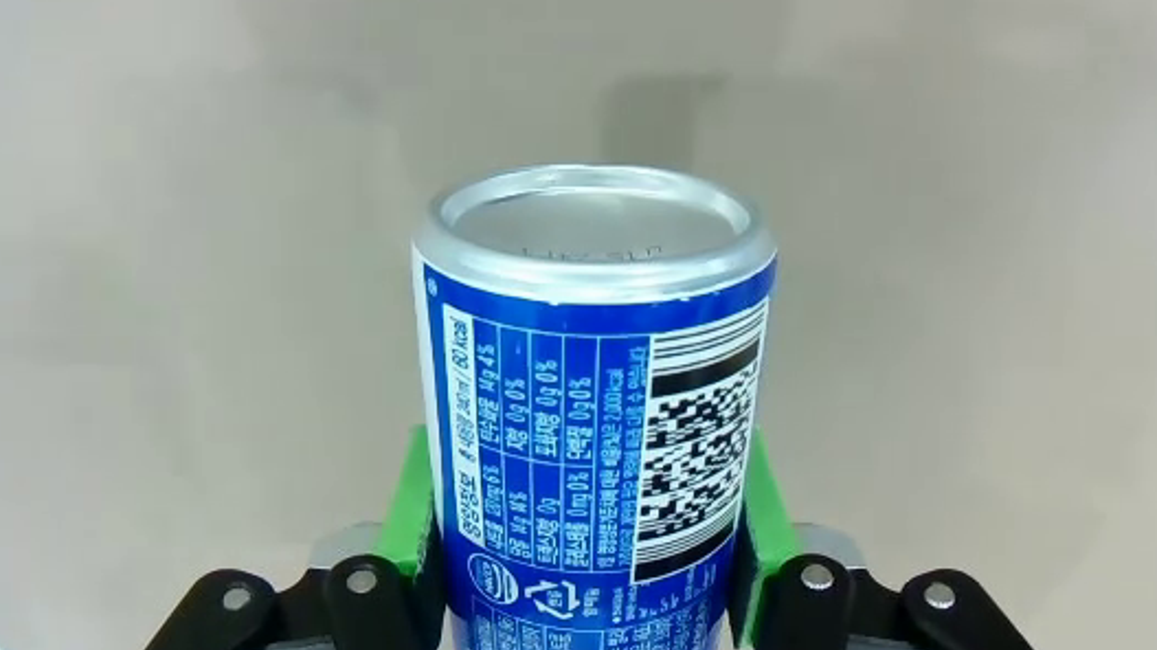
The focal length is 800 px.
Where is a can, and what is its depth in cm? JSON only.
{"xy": [596, 297], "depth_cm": 9.1}
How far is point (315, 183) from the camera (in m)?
0.189
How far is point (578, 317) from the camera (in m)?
0.092
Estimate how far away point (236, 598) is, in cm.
9.4
